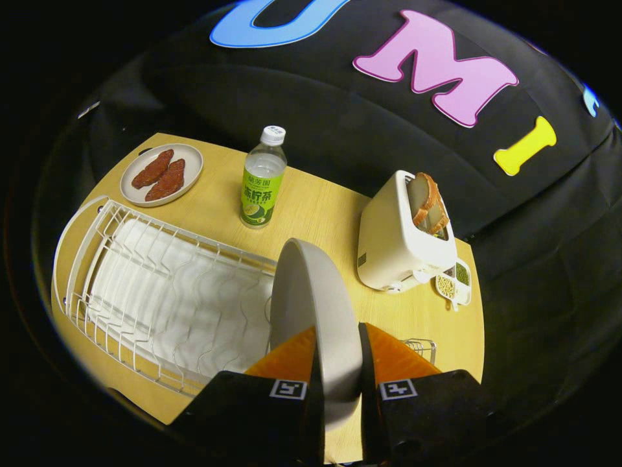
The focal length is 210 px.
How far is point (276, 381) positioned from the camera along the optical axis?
6.5 cm

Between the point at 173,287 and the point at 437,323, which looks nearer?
the point at 173,287

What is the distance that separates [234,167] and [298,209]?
0.664 ft

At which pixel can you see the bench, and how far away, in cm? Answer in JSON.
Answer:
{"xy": [315, 207], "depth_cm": 46.7}

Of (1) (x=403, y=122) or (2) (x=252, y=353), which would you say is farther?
(1) (x=403, y=122)

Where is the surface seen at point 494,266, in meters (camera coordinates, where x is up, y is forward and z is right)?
(-0.164, 0.666, 0.796)

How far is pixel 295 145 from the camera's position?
0.52 metres

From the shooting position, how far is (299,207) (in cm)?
45.4

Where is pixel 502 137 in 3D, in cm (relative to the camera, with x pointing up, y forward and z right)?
(32.7, 34.6, 51.0)

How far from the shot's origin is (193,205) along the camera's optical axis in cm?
37.6

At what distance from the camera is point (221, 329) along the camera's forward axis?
0.26 meters

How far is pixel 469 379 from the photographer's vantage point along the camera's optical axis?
1.79 inches

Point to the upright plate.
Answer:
[315,311]

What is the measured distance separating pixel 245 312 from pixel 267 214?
7.32 inches

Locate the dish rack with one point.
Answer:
[153,292]

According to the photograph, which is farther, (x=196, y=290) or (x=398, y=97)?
(x=398, y=97)

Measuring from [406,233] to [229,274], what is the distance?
27.6 centimetres

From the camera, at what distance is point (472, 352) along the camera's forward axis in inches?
13.70

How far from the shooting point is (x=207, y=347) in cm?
23.7

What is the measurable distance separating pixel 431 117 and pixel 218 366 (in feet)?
2.29
